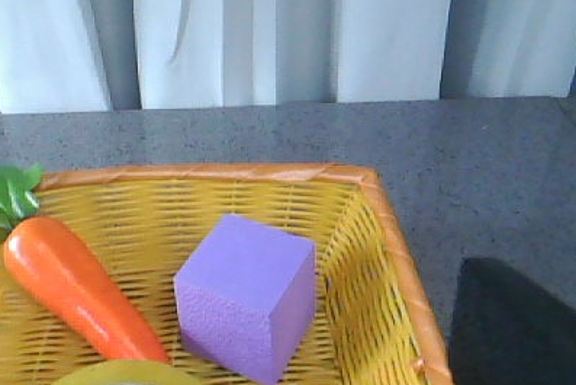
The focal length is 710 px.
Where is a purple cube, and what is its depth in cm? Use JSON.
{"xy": [245, 285], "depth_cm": 38.8}
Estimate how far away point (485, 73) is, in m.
0.666
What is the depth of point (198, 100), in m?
0.661
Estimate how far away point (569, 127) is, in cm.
63.0
